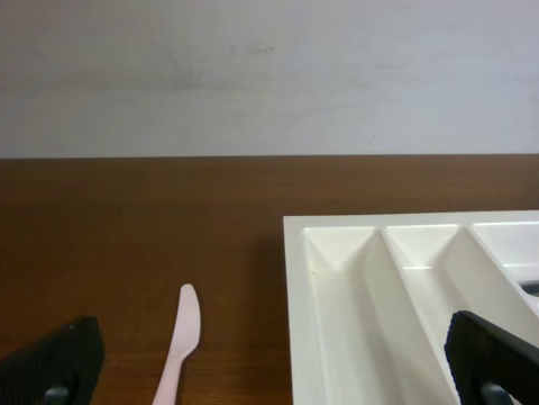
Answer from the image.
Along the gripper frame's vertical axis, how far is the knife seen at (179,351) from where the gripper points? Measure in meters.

0.16 meters down.

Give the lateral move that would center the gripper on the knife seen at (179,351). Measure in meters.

0.08 meters to the left.

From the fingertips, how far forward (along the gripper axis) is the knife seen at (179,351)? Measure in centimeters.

Approx. 13 centimeters.

